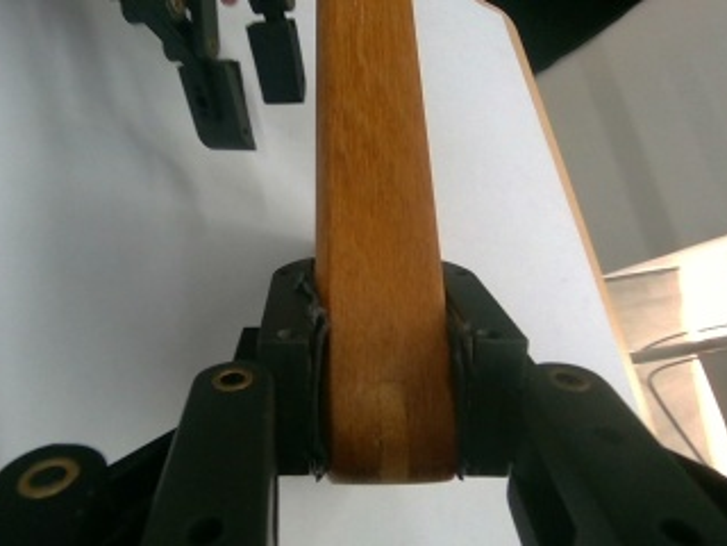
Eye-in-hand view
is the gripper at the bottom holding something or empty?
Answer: holding something
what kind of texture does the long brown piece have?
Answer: wood grain
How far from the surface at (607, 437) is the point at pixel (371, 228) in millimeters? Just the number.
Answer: 49
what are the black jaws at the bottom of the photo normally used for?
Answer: gripping and holding objects
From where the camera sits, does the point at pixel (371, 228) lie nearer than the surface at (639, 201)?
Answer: yes
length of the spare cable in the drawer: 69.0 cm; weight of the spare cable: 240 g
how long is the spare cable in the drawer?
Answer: the spare cable in the drawer is 69.0 cm long.
